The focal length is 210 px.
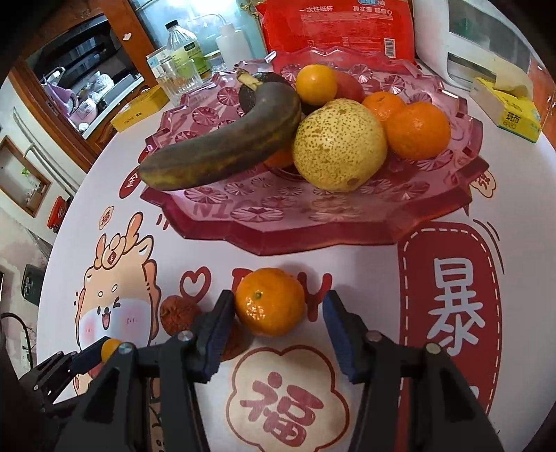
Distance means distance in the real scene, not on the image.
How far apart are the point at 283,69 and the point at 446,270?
274 mm

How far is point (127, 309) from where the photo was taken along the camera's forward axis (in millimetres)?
159

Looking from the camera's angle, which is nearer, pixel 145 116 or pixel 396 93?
pixel 396 93

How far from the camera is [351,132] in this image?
104 mm

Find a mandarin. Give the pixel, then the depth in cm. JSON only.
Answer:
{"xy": [269, 300], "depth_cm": 10.4}

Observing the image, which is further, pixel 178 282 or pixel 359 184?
pixel 178 282

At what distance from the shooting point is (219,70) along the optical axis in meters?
0.364

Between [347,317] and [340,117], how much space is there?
0.108 m

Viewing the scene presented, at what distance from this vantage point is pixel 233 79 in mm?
199

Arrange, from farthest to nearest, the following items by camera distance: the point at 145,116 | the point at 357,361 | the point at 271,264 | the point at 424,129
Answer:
the point at 145,116
the point at 271,264
the point at 424,129
the point at 357,361

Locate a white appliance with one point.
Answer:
(487, 45)

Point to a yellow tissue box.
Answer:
[514, 115]

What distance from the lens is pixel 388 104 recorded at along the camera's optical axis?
0.409 feet

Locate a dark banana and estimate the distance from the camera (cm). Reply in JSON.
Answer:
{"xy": [222, 153], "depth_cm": 10.0}

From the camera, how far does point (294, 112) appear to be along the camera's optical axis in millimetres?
119

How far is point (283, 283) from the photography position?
11.0 centimetres

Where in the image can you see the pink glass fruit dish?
[347, 229]

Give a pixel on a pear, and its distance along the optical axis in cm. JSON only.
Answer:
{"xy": [338, 144], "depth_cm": 10.7}

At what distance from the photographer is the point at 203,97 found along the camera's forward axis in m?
0.187

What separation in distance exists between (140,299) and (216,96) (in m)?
0.228

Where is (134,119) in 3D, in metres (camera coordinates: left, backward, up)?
(0.369, -0.385, 0.306)

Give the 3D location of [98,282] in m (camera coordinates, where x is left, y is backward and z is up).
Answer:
(0.219, -0.184, -0.052)

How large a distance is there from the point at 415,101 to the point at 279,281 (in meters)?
0.202
